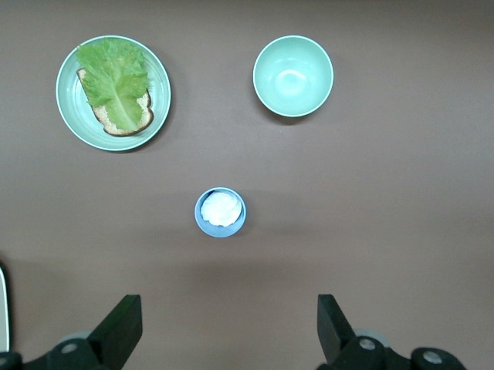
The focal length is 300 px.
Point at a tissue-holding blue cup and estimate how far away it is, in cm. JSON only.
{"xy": [218, 231], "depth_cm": 54.0}
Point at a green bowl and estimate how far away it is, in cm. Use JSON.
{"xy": [292, 68], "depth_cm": 53.4}
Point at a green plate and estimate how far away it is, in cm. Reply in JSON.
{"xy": [76, 112], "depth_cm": 53.3}
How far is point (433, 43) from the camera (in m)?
0.549
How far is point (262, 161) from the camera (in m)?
0.560
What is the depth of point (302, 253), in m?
0.575
